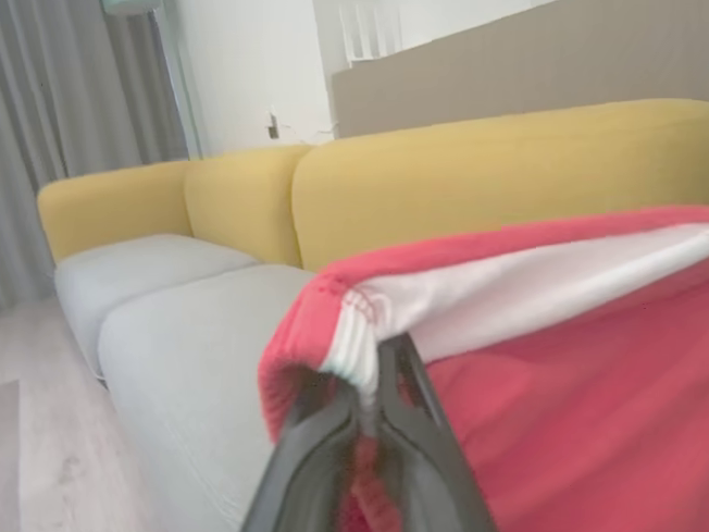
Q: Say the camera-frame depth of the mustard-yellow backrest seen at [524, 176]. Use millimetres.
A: The mustard-yellow backrest seen at [524, 176] sits about 858mm away.
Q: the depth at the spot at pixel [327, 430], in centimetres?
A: Depth: 8cm.
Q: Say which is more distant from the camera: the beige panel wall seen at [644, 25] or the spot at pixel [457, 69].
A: The spot at pixel [457, 69] sits farther back.
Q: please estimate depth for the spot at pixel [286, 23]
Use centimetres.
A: Somewhere near 199cm.
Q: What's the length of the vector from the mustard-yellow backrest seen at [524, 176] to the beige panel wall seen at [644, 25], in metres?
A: It comes to 0.37m.
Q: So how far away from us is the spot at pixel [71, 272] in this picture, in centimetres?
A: The spot at pixel [71, 272] sits about 203cm away.
